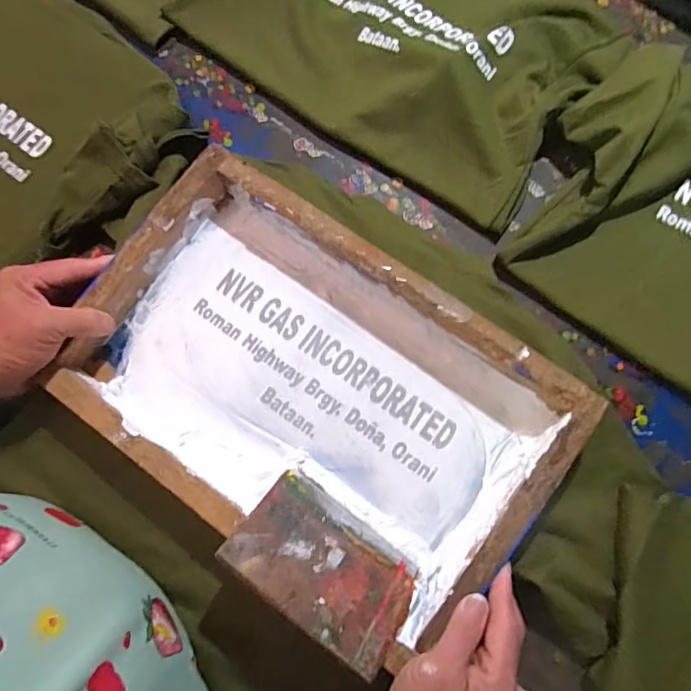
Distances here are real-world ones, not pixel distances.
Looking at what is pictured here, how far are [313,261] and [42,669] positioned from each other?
36.8 cm

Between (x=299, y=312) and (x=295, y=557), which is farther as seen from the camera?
(x=299, y=312)

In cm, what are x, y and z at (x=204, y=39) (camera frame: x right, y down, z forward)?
(-16.9, -36.5, 58.9)

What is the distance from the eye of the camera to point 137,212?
0.52 metres

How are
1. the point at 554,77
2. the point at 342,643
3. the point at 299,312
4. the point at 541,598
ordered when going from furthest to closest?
the point at 554,77 > the point at 299,312 > the point at 541,598 > the point at 342,643

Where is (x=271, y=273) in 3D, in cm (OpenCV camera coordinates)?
(-7.5, -7.2, 49.3)

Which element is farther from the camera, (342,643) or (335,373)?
(335,373)

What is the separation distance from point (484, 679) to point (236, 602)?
20.7cm

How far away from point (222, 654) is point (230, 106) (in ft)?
1.85

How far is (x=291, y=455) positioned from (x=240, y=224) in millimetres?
238

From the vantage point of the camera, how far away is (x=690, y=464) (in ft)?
1.51

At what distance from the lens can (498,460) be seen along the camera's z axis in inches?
17.50

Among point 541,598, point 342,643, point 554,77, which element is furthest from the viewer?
point 554,77

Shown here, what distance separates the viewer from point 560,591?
0.41 meters

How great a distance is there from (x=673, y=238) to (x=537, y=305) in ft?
0.52

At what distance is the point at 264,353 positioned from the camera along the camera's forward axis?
1.561ft

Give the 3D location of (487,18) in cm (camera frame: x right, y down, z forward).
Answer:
(16.7, -38.8, 59.2)

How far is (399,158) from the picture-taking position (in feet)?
1.76

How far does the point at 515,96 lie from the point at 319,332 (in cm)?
32.8

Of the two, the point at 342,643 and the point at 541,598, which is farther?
the point at 541,598

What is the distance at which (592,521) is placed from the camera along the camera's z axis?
0.44 meters

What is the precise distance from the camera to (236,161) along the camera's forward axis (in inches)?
18.57

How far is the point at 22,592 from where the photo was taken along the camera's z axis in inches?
11.34
